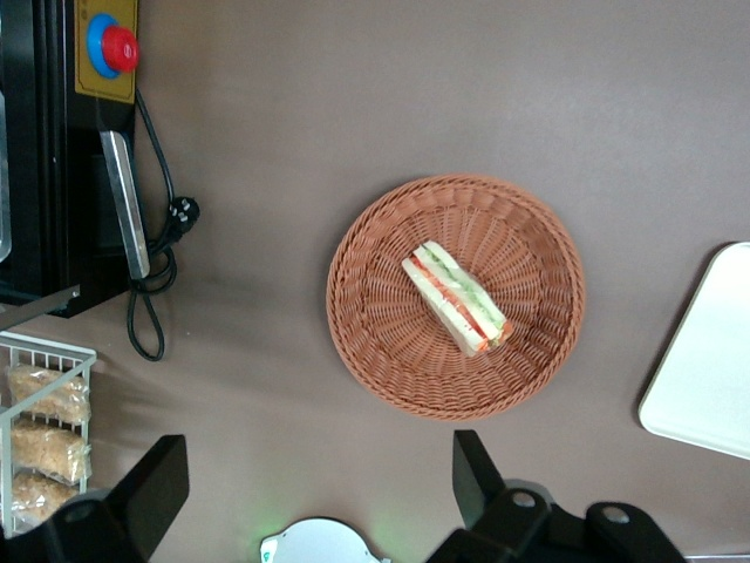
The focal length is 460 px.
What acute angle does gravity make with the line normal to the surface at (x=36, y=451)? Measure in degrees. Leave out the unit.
7
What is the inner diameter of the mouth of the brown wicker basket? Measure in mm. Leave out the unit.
275
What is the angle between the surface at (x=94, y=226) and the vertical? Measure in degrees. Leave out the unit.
4
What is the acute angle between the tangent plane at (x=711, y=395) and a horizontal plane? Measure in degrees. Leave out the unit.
1
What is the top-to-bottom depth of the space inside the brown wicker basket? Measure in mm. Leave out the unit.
41
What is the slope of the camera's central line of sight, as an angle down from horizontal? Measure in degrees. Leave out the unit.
75
